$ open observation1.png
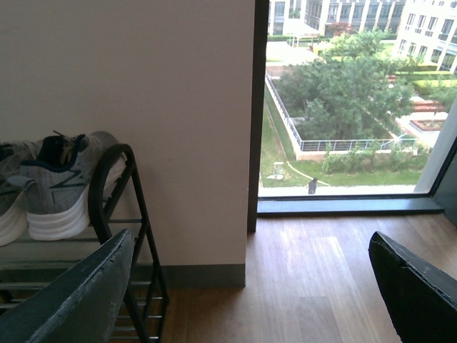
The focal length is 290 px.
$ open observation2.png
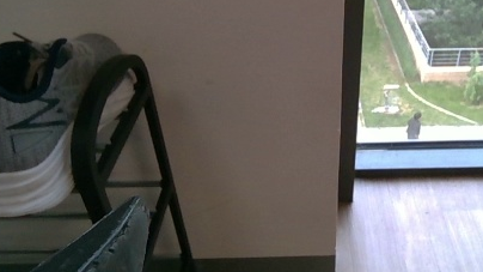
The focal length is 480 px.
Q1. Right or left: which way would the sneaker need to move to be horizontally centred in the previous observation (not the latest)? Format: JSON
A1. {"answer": "right"}

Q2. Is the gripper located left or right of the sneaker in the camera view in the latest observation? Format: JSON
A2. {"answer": "right"}

